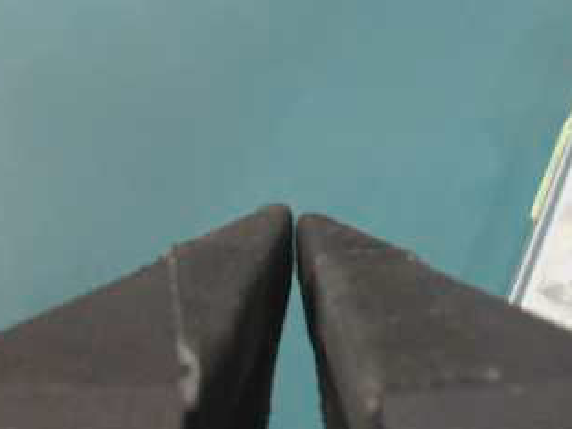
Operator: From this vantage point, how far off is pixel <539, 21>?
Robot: 0.363 metres.
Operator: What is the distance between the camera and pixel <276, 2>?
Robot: 0.344 metres.
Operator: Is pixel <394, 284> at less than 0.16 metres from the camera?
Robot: Yes.
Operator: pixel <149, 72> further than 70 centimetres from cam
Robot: No.
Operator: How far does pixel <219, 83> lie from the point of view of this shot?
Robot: 0.321 metres.
